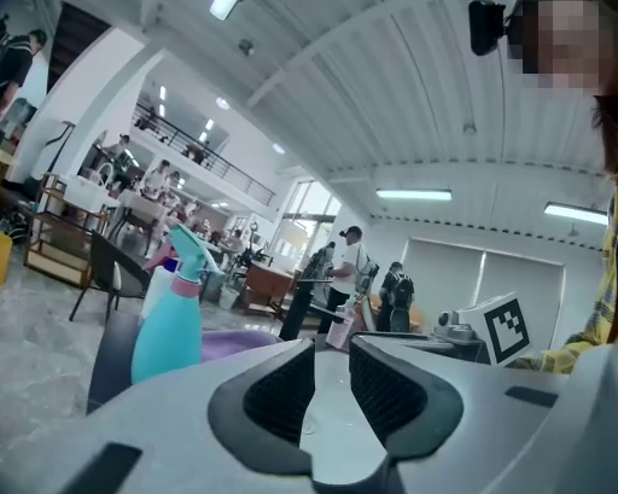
| camera-to-spot at [415, 304] distance | 343 cm |
| camera-to-spot at [297, 314] distance | 47 cm |
| camera-to-spot at [421, 135] distance | 176 cm |
| camera-to-spot at [460, 371] distance | 5 cm |
| camera-to-spot at [307, 250] distance | 469 cm |
| camera-to-spot at [450, 141] distance | 160 cm |
| viewer distance to the spot at [410, 219] | 389 cm |
| true distance the spot at [297, 314] to the spot at [307, 250] | 422 cm |
